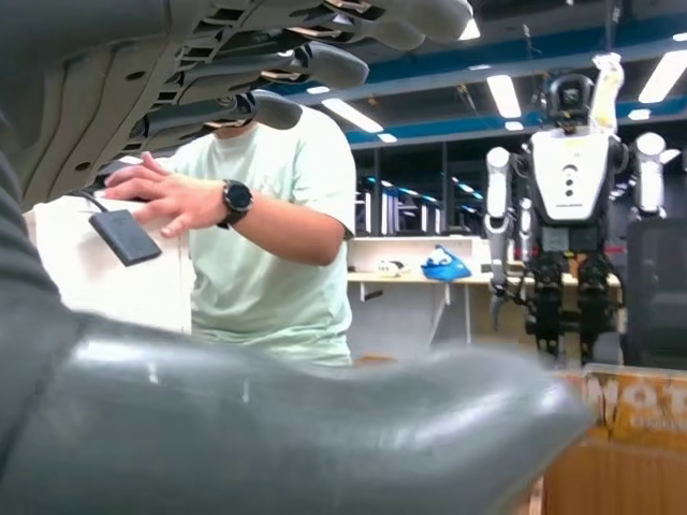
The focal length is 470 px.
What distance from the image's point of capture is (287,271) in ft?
3.22

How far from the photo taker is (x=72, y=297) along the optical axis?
546 millimetres

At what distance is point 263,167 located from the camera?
0.99 m

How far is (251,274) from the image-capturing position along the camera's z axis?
3.221ft

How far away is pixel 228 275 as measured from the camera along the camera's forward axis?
99.7 cm

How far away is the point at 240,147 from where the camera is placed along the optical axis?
3.339 feet

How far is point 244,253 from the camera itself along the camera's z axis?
3.245 feet
